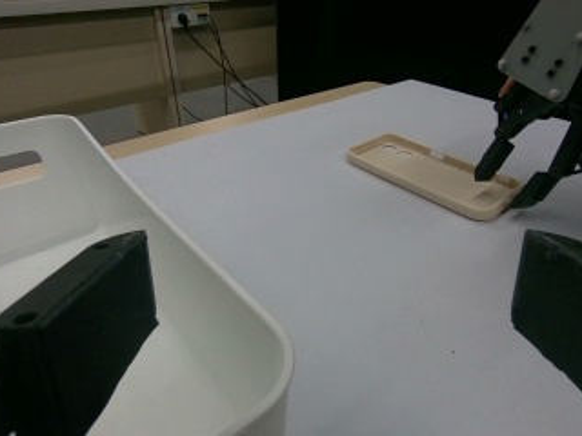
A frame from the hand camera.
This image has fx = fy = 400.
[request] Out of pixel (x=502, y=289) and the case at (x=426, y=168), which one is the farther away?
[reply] case at (x=426, y=168)
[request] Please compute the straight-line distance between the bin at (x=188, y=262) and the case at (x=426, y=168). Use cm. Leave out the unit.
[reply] 33.0
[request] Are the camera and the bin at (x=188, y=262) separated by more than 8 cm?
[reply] yep
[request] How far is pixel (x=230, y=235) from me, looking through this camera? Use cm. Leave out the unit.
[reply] 33.0
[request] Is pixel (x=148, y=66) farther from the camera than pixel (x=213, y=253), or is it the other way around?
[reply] pixel (x=148, y=66)
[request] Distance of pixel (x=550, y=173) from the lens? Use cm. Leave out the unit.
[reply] 30.9
